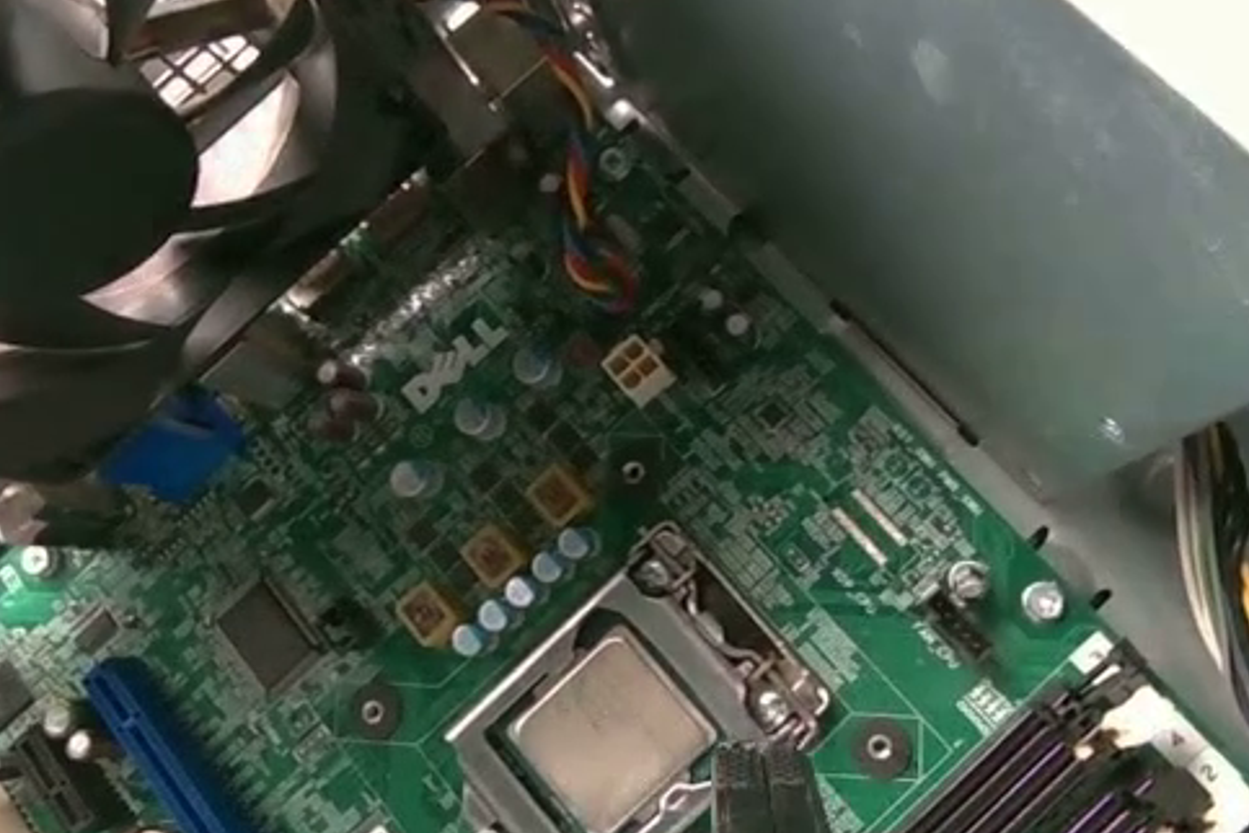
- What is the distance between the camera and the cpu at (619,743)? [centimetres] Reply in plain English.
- The cpu at (619,743) appears at a camera distance of 20.2 cm.
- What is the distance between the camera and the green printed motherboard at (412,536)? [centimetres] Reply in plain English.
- The green printed motherboard at (412,536) appears at a camera distance of 22.0 cm.
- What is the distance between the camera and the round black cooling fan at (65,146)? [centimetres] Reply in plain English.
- The round black cooling fan at (65,146) appears at a camera distance of 12.9 cm.
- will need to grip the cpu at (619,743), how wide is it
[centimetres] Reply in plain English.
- To fit around the cpu at (619,743), the fingers should spread 3.4 cm.
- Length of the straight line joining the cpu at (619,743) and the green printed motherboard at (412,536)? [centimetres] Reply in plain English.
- From the cpu at (619,743) to the green printed motherboard at (412,536) it is 6.3 cm.
